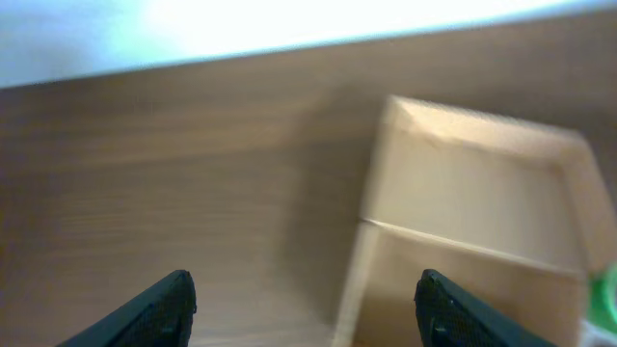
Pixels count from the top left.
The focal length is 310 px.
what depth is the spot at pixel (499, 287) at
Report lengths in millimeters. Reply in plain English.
Around 360 mm.
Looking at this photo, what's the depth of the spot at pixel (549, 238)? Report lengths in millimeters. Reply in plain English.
The spot at pixel (549, 238) sits about 363 mm away.
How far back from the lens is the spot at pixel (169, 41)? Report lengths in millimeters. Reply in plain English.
Approximately 449 mm.
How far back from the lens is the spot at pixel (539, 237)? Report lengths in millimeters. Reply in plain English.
About 365 mm from the camera.
